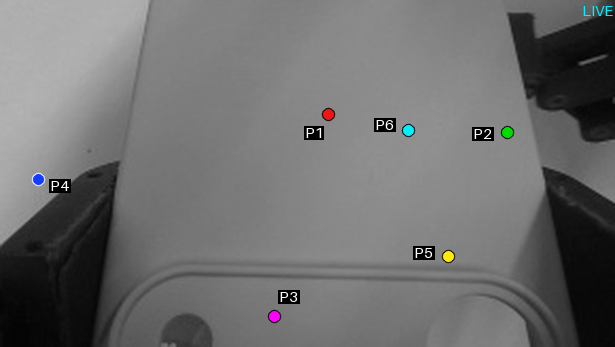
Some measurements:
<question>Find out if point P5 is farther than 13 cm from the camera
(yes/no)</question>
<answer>no</answer>
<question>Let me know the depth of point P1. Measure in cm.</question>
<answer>7.7 cm</answer>
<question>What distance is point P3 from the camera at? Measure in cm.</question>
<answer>6.5 cm</answer>
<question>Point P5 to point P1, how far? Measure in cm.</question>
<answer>2.9 cm</answer>
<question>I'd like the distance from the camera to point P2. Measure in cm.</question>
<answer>7.9 cm</answer>
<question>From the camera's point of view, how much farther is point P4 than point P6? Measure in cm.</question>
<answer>8.7 cm</answer>
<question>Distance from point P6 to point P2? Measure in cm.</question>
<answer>1.7 cm</answer>
